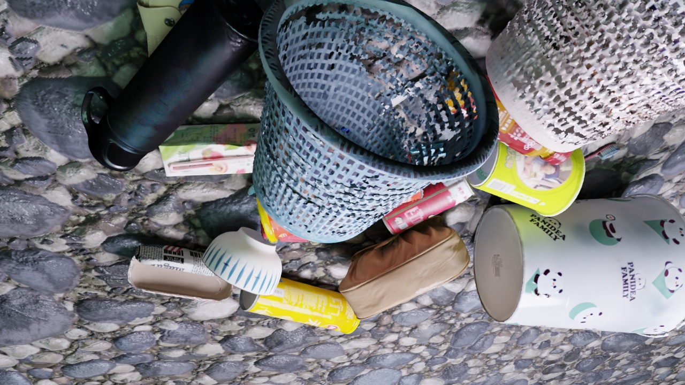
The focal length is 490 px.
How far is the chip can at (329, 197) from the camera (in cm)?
66.8
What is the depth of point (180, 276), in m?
0.699
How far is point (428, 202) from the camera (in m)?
0.698
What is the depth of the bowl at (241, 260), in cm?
71.8
